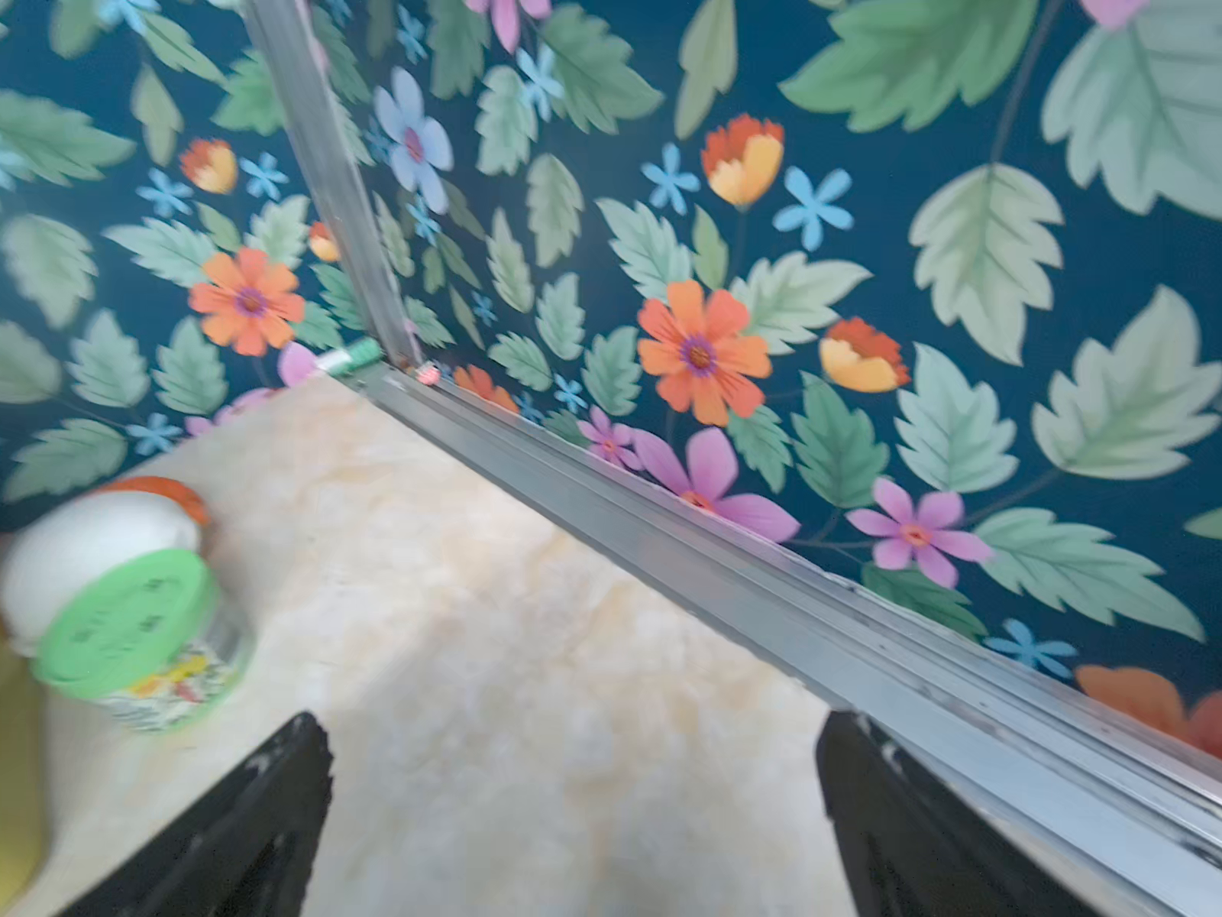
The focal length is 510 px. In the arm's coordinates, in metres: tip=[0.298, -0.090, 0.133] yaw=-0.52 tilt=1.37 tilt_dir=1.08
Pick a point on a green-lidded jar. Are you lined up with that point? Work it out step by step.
Green-lidded jar: at (123, 626)
Spot straight below the gripper: below the picture
Gap right in the picture ≈ -0.215 m
Gap up in the picture ≈ 0.090 m
Picture right, in the arm's axes = (cos(yaw), sin(yaw)) = (cos(-0.52), sin(-0.52)) = (0.868, -0.497)
Picture up, in the arm's axes = (-sin(yaw), cos(yaw)) = (0.497, 0.868)
Move = gap right × picture right + gap up × picture up = -0.215 × (0.868, -0.497) + 0.090 × (0.497, 0.868) = (-0.142, 0.185) m
New position = tip + move = (0.298, -0.090) + (-0.142, 0.185) = (0.156, 0.095) m
Distance to move = √((-0.142)² + 0.185²) = 0.233 m
Lined up (within 0.02 m)? 0.233 ≥ 0.02, so no
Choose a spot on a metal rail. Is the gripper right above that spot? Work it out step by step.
Metal rail: at (758, 587)
Spot straight below the gripper: below the picture
Gap right in the picture ≈ 0.083 m
Gap up in the picture ≈ 0.136 m
Picture right, in the arm's axes = (cos(yaw), sin(yaw)) = (cos(-0.52), sin(-0.52)) = (0.868, -0.497)
Picture up, in the arm's axes = (-sin(yaw), cos(yaw)) = (0.497, 0.868)
Move = gap right × picture right + gap up × picture up = 0.083 × (0.868, -0.497) + 0.136 × (0.497, 0.868) = (0.140, 0.077) m
New position = tip + move = (0.298, -0.090) + (0.140, 0.077) = (0.438, -0.013) m
Distance to move = √(0.140² + 0.077²) = 0.160 m
Lined up (within 0.02 m)? 0.160 ≥ 0.02, so no
